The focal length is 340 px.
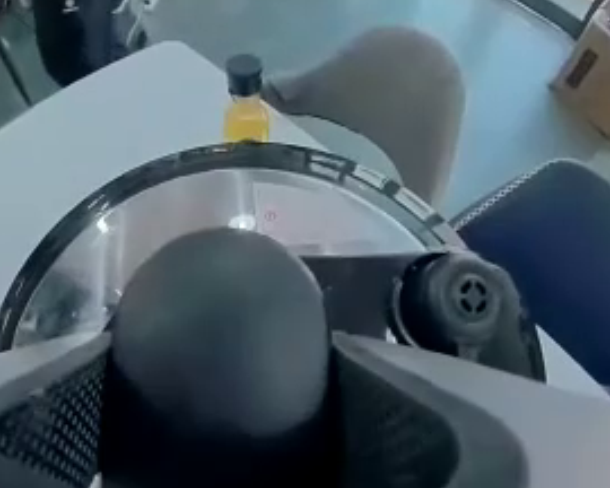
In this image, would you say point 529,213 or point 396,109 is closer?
point 529,213

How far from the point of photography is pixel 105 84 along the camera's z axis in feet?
1.83

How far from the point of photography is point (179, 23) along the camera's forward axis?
1.92 metres

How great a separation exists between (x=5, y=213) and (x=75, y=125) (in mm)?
210

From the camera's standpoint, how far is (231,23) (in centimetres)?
195.7

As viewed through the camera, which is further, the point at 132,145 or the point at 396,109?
the point at 396,109

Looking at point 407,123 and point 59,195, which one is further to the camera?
point 407,123

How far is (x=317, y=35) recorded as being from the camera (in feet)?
6.42

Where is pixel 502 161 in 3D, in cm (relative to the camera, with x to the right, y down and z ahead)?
(102.6, -37.7, 168.4)

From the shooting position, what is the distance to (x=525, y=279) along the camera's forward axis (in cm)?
51.2

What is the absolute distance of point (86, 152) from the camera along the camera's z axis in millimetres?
494

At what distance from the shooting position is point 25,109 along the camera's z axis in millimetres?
1441

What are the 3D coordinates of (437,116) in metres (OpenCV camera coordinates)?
(0.274, -0.244, 0.661)

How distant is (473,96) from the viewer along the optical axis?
1854mm

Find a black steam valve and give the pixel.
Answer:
(464, 303)

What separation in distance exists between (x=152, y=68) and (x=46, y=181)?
0.32 m

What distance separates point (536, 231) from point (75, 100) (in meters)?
0.86

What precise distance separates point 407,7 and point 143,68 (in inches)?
93.65
